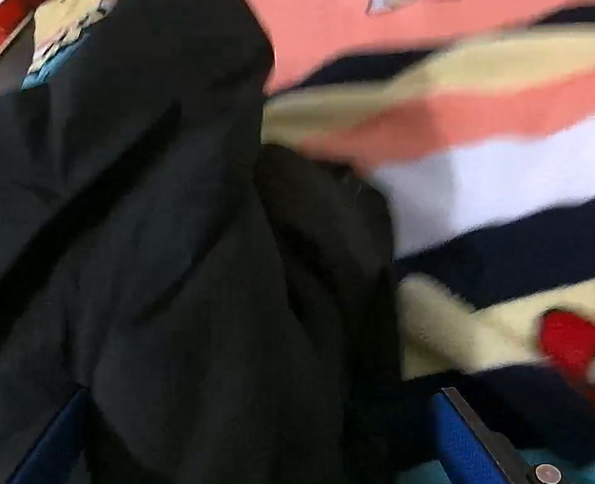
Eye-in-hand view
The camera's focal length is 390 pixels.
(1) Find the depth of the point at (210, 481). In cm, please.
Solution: 7.6
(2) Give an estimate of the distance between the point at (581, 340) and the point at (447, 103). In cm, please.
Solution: 14.4
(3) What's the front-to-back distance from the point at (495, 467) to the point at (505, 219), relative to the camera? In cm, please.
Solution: 9.3
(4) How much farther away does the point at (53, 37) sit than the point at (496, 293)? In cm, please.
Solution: 83.8
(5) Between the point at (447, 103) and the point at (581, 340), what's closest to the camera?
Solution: point at (581, 340)
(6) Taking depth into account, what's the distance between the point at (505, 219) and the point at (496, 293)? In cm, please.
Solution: 3.7
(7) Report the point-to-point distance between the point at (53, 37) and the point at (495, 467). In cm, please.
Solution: 145.0
